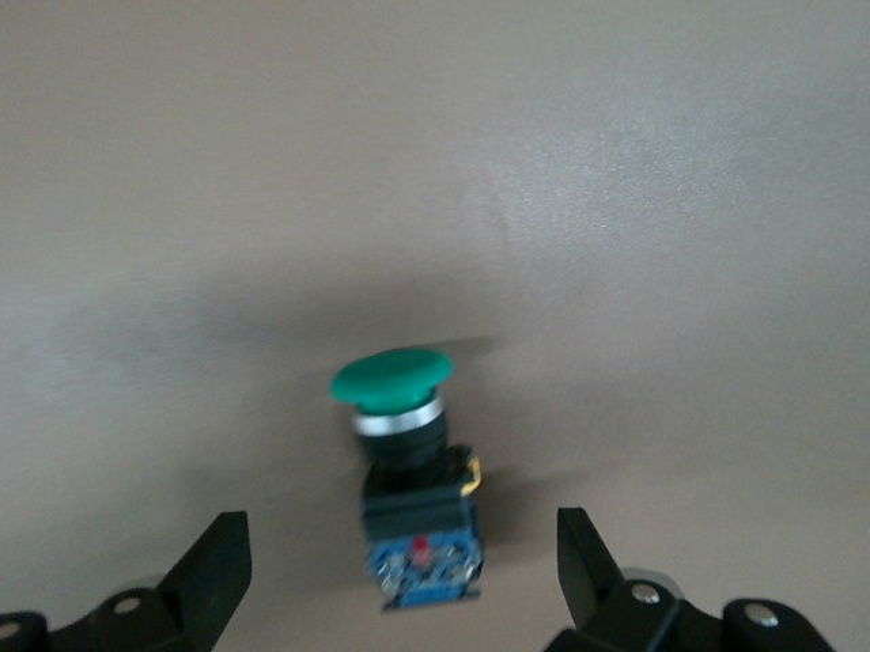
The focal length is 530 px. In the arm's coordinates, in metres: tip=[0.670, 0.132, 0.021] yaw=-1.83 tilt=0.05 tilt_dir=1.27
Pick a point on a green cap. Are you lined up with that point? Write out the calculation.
Green cap: at (394, 381)
Going straight down, the gripper lands at: (404, 517)
Error right in the image ≈ -0.003 m
Error up in the image ≈ 0.043 m
Image right, in the arm's axes = (cos(yaw), sin(yaw)) = (cos(-1.83), sin(-1.83)) = (-0.256, -0.967)
Image up, in the arm's axes = (-sin(yaw), cos(yaw)) = (0.967, -0.256)
Move = error right × image right + error up × image up = -0.003 × (-0.256, -0.967) + 0.043 × (0.967, -0.256) = (0.042, -0.008) m
Goal = tip + move = (0.670, 0.132) + (0.042, -0.008) = (0.712, 0.124) m
Length of the move = √(0.042² + (-0.008)²) = 0.043 m
Lined up (within 0.02 m)? 0.043 ≥ 0.02, so no
